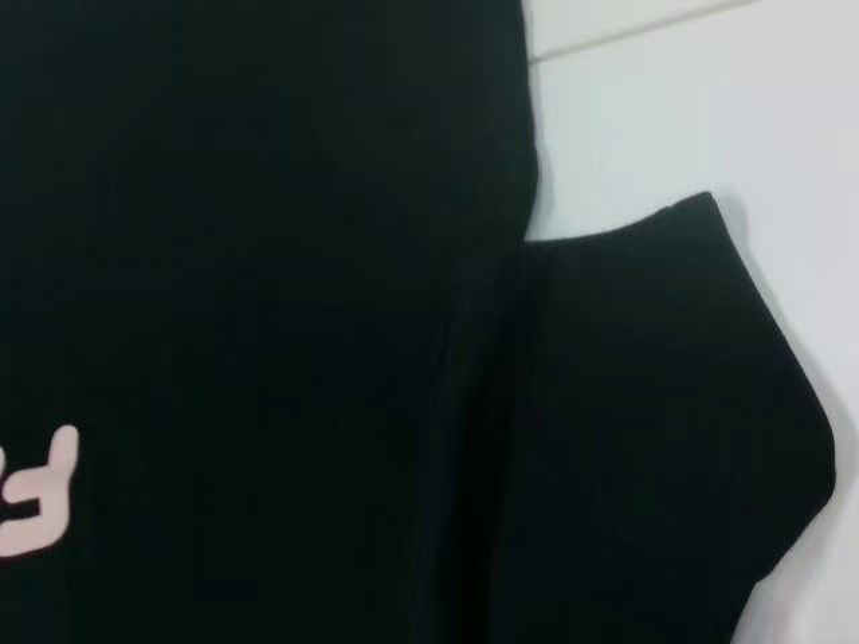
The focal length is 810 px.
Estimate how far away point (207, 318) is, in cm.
31.5
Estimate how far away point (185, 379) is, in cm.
30.5
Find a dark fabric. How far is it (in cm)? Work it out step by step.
Location: (627, 450)
Edge pixels: (435, 419), (826, 419)
Size in pixels = 826 - 435 = 391 px
Real size: about 10.9 cm
Depth = focal length * real size / size in pixels = 810 * 10.9 / 391 = 22.6 cm
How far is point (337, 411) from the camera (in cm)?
27.3
